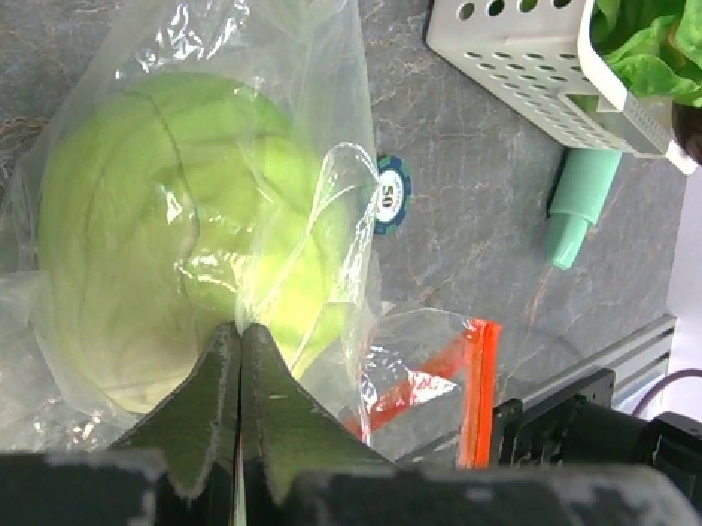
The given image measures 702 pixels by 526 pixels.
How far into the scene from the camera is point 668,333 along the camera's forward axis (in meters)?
0.805

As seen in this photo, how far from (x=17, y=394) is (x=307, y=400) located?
139mm

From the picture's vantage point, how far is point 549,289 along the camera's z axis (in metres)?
0.518

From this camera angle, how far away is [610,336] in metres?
0.650

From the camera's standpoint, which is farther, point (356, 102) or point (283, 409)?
point (356, 102)

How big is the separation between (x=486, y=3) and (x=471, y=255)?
0.157 metres

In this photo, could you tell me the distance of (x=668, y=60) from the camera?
1.010ft

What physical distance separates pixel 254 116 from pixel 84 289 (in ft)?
0.201

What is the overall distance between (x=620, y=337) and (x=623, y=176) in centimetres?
17.2

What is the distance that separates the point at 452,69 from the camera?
36.1cm

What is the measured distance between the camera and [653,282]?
0.723m

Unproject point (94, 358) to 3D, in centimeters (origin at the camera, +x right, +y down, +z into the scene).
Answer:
(-6.3, 2.4, 15.2)

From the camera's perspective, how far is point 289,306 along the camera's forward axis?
15.9 centimetres

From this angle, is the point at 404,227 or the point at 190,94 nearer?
the point at 190,94

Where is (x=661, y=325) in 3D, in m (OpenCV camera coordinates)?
(0.338, 0.069, 0.772)

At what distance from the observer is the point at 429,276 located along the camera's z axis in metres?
0.384

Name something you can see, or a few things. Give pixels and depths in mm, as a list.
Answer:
- pale green cabbage (175,225): 143 mm

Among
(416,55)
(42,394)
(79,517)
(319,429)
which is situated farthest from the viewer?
(416,55)
